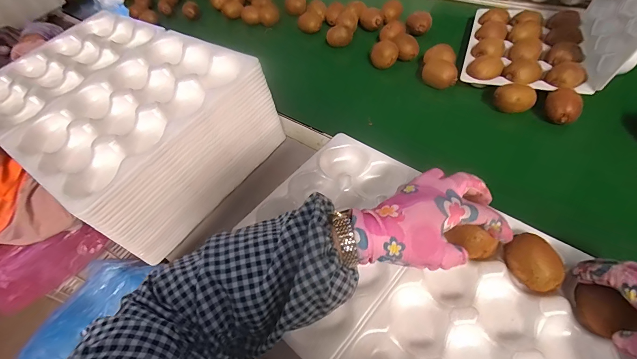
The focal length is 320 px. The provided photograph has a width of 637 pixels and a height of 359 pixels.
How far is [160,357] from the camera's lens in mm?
236

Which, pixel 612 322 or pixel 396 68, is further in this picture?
pixel 396 68

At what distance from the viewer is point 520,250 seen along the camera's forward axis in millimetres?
375

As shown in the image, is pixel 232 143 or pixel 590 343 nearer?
pixel 590 343

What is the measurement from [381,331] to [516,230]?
20.7 cm

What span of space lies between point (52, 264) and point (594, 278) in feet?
4.220

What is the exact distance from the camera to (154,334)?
250mm

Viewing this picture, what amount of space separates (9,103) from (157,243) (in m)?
0.357

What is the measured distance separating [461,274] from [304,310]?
0.213 m

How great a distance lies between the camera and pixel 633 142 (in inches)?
21.00

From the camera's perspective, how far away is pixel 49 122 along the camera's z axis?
17.70 inches

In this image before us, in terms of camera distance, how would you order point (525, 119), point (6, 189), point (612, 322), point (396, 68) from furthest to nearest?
point (6, 189), point (396, 68), point (525, 119), point (612, 322)

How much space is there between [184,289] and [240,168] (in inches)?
10.16

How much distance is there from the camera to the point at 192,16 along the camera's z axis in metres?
1.065

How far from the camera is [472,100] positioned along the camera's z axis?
65.5cm

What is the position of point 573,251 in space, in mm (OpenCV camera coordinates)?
(296, 84, 376)

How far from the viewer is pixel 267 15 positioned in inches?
37.54

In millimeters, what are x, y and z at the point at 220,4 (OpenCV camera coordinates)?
(-317, -568, 1051)

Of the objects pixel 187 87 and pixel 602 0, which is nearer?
pixel 187 87

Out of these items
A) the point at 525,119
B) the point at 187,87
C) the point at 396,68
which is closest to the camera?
the point at 187,87

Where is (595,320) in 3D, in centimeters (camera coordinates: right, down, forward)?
(28.0, 14.2, 32.6)

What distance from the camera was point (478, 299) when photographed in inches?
14.79

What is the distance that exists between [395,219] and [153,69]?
426mm
